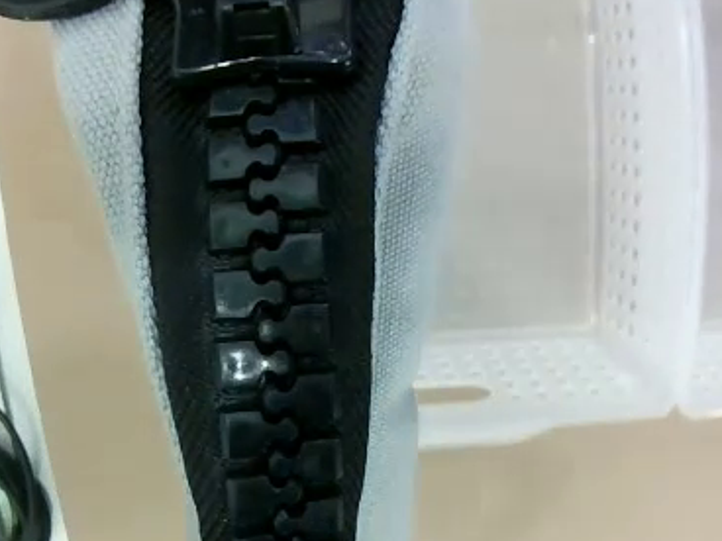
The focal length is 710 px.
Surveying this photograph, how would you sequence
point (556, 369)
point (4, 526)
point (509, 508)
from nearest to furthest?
point (556, 369)
point (509, 508)
point (4, 526)

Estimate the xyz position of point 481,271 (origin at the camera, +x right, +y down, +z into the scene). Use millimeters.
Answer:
(58, 0, 340)

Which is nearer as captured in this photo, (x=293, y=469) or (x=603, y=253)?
(x=293, y=469)

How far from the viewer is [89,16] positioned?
81 millimetres

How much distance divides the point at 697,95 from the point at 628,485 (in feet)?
0.73

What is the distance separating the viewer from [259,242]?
75 mm

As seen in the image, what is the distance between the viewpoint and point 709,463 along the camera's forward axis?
1.235 ft

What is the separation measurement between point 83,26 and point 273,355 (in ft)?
0.16

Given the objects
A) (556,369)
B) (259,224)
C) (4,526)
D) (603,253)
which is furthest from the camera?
(4,526)

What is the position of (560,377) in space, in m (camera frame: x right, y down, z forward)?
(0.089, 0.046, 0.306)

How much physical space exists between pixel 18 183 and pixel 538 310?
0.859ft

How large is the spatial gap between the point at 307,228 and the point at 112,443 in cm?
31.4

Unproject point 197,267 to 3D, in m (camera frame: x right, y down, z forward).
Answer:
(-0.019, 0.000, 0.080)

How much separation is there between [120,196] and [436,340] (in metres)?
0.27

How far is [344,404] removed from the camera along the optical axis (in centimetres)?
8.0

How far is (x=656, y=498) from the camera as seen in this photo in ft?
1.24

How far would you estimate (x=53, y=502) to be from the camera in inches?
19.46

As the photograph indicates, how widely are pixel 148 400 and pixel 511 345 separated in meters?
0.18

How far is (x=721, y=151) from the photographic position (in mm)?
335

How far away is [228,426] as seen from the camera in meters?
0.08

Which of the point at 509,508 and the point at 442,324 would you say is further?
the point at 509,508

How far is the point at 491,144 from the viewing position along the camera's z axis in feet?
1.07

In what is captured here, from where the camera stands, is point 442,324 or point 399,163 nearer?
point 399,163
